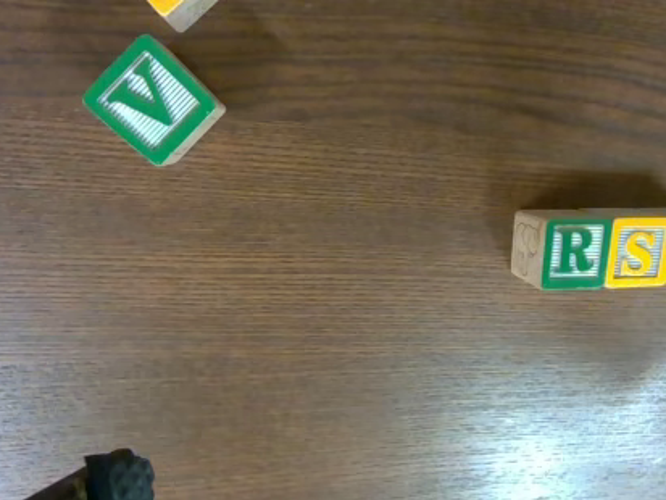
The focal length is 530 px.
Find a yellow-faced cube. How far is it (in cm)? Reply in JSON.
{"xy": [642, 234], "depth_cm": 22.2}
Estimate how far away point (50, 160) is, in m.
0.194
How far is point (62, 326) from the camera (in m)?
0.210
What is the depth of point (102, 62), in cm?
18.9
